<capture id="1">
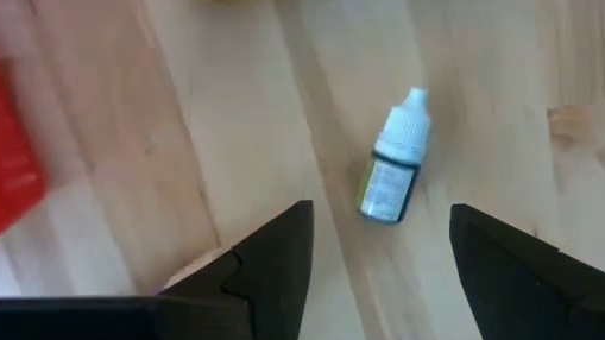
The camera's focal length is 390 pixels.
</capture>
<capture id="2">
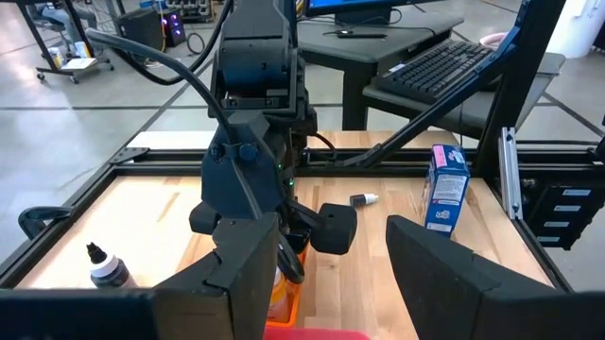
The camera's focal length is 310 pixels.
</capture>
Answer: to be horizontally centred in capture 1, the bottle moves left.
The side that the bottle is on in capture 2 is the left.
